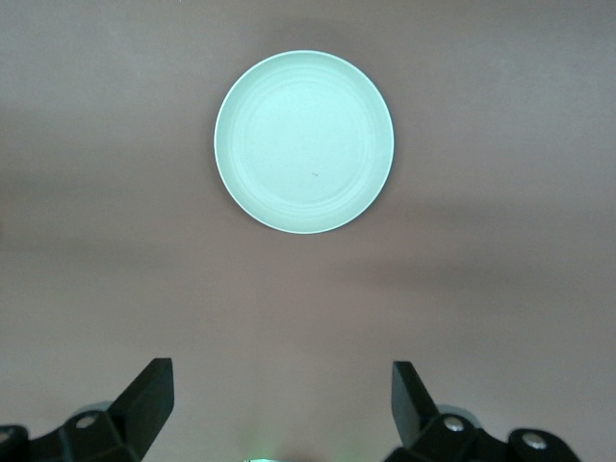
narrower than 100 mm, the green plate at (304,132)?
No.

